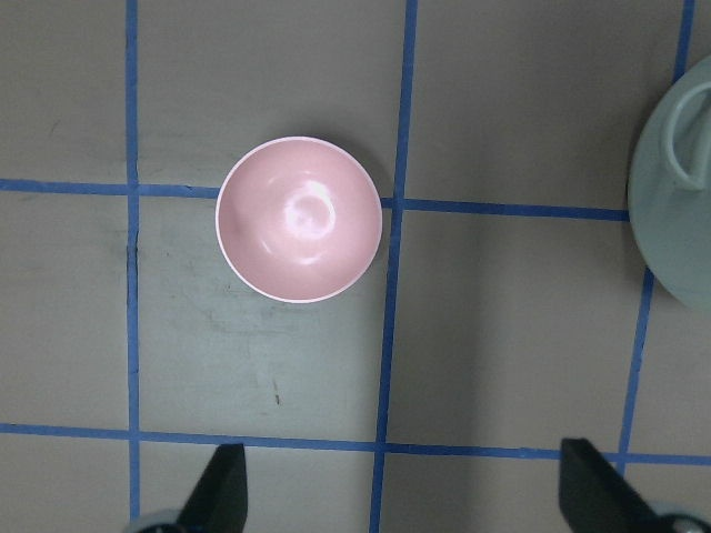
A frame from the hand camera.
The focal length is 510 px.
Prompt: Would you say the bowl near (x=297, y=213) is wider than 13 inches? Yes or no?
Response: no

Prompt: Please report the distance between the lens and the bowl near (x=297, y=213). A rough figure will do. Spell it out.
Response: eighteen inches

